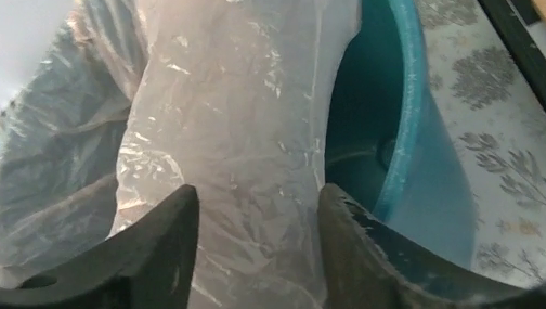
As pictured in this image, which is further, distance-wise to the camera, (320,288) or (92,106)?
(92,106)

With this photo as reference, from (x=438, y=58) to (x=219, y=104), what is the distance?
351 mm

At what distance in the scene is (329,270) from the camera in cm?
12.8

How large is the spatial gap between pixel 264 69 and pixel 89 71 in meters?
0.173

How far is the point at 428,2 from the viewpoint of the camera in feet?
1.563

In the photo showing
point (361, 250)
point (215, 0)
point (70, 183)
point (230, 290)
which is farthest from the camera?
point (70, 183)

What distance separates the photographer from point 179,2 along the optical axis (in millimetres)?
171

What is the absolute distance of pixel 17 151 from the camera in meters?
0.271

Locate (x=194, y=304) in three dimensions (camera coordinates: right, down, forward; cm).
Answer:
(-2.4, 4.5, 14.4)

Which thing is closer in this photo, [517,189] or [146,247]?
[146,247]

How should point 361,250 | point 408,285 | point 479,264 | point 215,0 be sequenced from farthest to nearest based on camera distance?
1. point 479,264
2. point 215,0
3. point 361,250
4. point 408,285

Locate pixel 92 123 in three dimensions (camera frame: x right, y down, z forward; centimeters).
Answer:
(-11.3, -2.0, 28.8)

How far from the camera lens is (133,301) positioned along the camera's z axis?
0.252 ft

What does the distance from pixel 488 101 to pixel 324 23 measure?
0.990ft

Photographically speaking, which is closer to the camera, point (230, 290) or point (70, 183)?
point (230, 290)

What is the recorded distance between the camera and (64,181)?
27.5 cm

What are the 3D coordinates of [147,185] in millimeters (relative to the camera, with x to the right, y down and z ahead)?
(-43, 11, 159)

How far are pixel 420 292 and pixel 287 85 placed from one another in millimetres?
103

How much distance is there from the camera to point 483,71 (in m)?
0.425

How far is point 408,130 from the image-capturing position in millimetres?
141

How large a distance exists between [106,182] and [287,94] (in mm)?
164

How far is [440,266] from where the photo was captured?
0.082 m

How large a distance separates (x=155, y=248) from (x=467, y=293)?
0.184 feet
